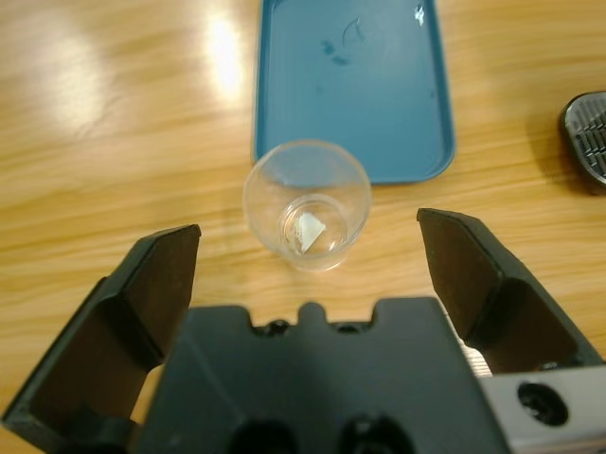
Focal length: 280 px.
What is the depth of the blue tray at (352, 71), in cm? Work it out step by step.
Real size ≈ 17.1 cm
Edge pixels: (258, 91), (447, 91)
Size in pixels = 447 − 258 = 189 px
Depth = focal length × real size ÷ size in pixels = 280 × 17.1 ÷ 189 = 25.3 cm
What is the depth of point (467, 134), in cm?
24.5
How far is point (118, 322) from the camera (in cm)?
7.3
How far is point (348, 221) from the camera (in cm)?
23.5
